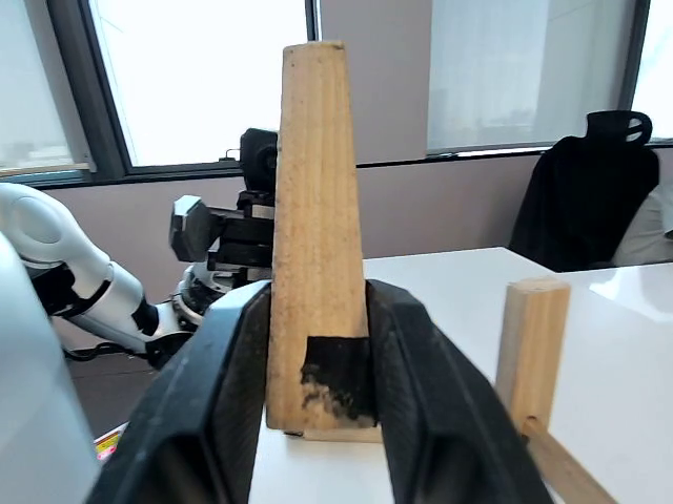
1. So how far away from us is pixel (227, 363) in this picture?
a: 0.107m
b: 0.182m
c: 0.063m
c
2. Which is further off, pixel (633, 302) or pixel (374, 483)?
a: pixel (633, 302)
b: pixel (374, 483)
a
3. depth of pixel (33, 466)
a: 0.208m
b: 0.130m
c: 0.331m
a
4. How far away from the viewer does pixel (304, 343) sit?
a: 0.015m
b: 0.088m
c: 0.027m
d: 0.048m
b
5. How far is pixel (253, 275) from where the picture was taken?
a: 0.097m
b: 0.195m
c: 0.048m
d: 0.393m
b
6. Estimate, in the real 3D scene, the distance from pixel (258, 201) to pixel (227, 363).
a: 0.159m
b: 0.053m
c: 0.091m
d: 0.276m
a
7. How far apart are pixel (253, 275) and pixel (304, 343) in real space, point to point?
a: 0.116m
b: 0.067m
a
